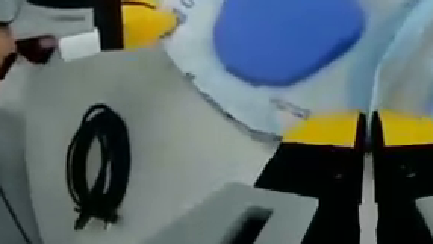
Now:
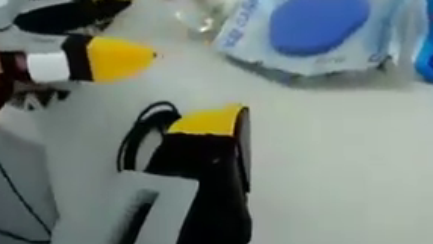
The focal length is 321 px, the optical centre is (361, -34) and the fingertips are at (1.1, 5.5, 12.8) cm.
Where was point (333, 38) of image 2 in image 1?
[304, 63]
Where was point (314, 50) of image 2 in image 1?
[271, 79]
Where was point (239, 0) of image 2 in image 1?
out of view
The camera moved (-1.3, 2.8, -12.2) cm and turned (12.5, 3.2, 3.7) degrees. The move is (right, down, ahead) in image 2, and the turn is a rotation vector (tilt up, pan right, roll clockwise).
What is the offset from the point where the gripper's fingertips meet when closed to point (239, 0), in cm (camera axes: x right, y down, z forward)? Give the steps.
Match in image 1: out of view, so can't triangulate
Depth ≈ 34.5 cm
Right of the camera ≈ -13.8 cm
Down from the camera ≈ 3.9 cm
Offset = (right, down, depth) - fingertips = (-13.8, 3.9, 34.5) - (1.1, 5.5, 12.8) = (-14.9, -1.6, 21.7) cm
Would closing now pinch that exact spot? no
